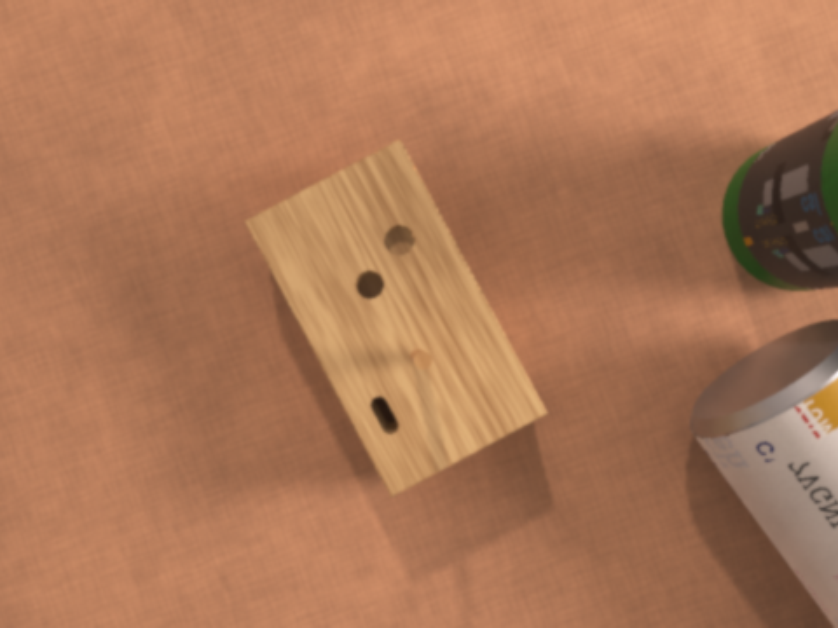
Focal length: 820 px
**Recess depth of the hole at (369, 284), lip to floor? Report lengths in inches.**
0.5 inches

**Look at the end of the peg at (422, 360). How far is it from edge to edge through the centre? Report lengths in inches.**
0.2 inches

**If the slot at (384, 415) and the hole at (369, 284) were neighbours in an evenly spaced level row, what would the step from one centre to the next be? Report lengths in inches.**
1.7 inches

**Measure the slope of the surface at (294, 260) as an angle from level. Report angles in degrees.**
0°

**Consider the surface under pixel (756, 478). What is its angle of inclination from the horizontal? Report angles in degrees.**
63°

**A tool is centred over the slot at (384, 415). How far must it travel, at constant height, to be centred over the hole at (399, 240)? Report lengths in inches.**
2.3 inches

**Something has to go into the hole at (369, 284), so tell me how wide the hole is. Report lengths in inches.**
0.4 inches

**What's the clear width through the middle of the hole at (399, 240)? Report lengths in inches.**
0.4 inches

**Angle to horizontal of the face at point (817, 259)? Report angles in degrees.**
90°

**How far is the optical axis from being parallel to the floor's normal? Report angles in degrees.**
2°

